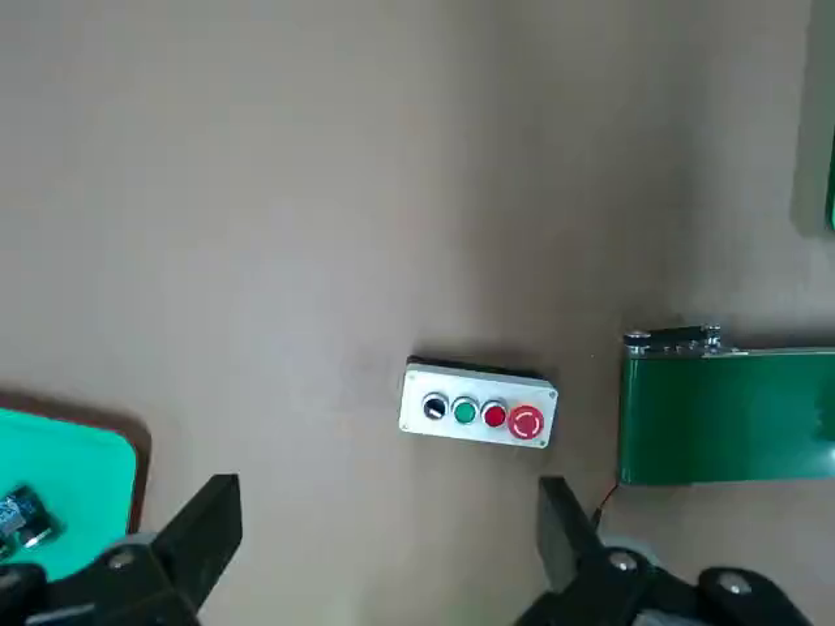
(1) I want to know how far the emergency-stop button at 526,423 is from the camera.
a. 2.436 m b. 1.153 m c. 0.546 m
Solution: c
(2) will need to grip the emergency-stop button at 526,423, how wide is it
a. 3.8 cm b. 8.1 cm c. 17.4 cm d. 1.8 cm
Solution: a
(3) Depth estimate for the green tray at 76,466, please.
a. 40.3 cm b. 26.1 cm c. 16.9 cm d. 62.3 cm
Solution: d
